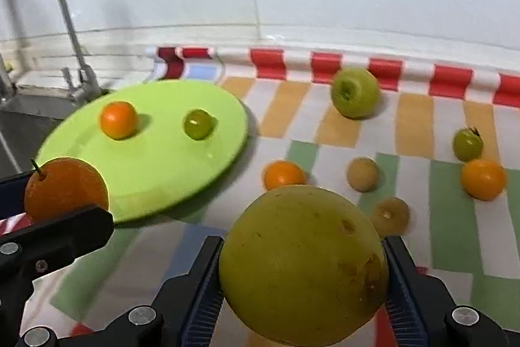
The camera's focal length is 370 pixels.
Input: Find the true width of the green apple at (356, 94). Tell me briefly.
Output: About 47 millimeters, judging by the image.
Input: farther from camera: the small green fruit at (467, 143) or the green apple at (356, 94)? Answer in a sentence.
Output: The green apple lies farther out.
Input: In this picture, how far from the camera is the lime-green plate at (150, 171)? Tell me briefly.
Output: Around 314 millimeters.
